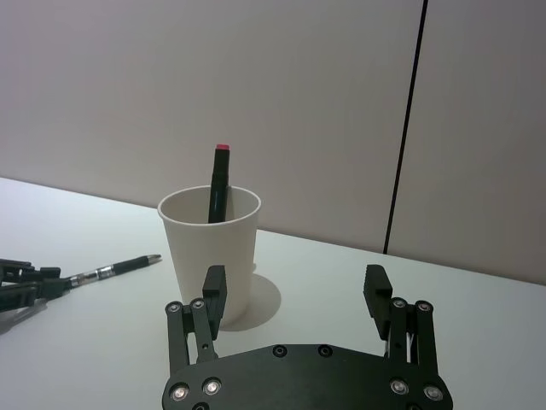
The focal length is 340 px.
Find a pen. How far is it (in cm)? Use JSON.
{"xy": [105, 272], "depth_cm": 36.7}
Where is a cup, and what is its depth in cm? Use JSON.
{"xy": [200, 245], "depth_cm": 25.6}
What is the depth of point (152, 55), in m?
0.452
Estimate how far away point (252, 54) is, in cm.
40.3
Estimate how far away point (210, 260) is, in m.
0.264
